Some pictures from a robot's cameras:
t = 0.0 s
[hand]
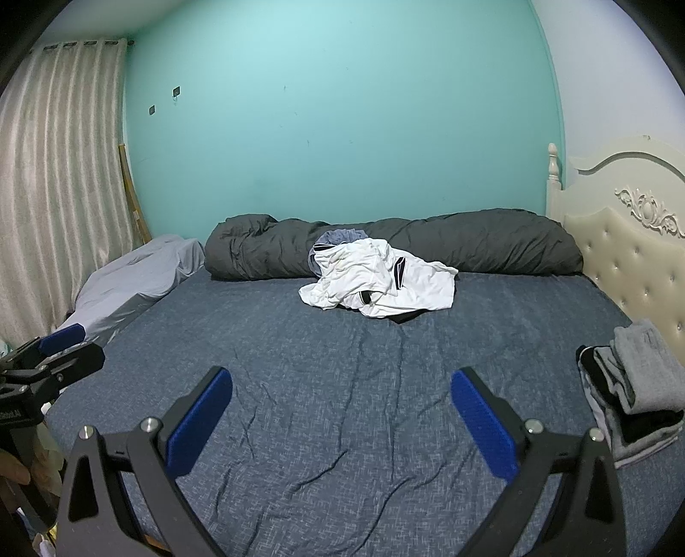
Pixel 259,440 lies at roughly 0.472 m from the camera.
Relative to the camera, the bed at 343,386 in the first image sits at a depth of 0.584 m.
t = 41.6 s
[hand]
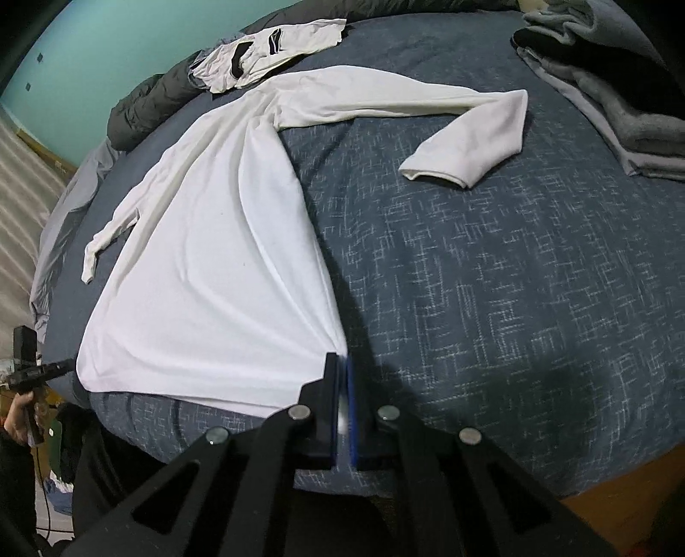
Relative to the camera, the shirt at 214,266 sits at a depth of 0.228 m.
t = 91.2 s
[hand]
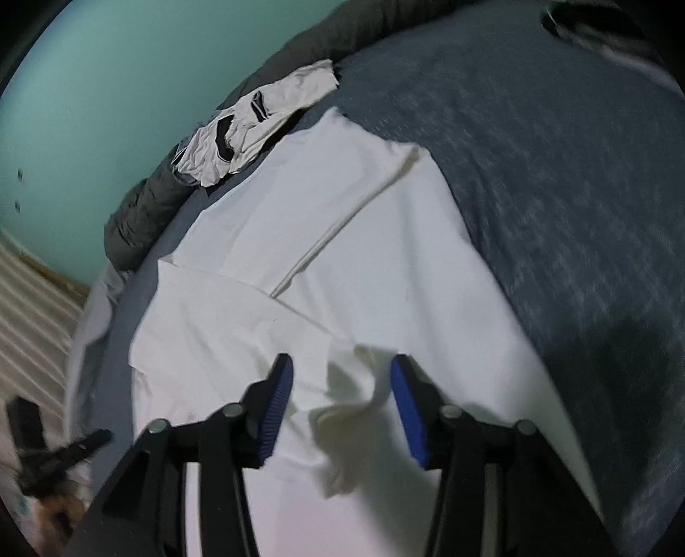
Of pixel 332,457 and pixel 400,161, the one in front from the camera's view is pixel 332,457.
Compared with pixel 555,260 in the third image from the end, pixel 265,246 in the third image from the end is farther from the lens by 0.316 m.
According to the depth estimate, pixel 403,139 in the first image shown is 1.065 m from the camera.
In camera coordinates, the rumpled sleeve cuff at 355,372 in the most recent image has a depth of 0.124 m.
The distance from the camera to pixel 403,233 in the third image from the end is 1.039 m.
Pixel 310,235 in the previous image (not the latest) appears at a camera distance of 0.190 m.
